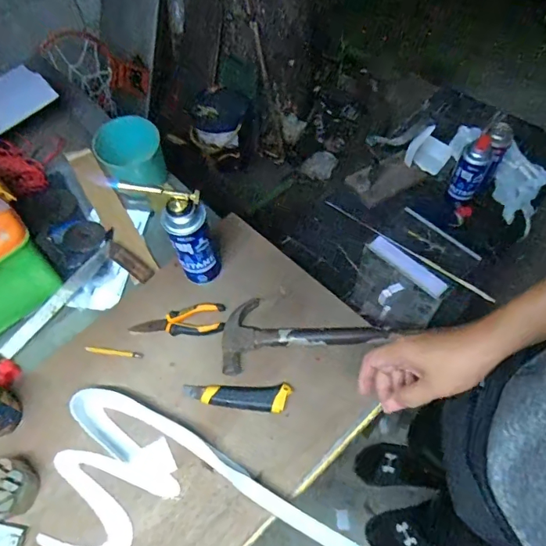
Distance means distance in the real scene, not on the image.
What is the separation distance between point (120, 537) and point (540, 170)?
1.12 meters

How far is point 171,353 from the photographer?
0.72 meters

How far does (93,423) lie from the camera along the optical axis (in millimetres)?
647

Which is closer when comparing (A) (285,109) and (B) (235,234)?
(B) (235,234)

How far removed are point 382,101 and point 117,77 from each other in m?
1.06

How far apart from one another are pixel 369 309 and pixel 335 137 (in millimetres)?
1235

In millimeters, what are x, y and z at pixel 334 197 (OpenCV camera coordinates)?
(156, -192, 1140)

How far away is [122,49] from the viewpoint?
5.432ft

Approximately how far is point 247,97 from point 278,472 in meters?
1.39

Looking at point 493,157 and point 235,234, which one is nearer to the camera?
point 235,234

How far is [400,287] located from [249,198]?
1220mm

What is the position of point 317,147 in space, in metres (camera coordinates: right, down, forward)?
(0.176, -0.490, 1.749)

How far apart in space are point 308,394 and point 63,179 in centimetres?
66.8

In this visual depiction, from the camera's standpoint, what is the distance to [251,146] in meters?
1.74

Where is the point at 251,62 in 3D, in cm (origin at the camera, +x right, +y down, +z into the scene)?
(-7.5, -73.9, 156.9)

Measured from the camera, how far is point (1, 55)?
1.65 meters

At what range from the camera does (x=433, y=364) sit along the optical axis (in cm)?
45.1

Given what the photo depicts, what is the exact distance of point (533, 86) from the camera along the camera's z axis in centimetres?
119.9

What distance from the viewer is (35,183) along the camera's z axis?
2.969ft

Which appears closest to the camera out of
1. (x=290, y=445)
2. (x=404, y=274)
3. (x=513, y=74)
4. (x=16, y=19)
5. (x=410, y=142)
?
(x=290, y=445)

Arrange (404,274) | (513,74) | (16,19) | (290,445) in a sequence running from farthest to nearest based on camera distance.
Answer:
1. (16,19)
2. (513,74)
3. (404,274)
4. (290,445)

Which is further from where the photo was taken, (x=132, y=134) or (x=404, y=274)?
(x=132, y=134)

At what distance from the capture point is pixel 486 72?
4.061 ft
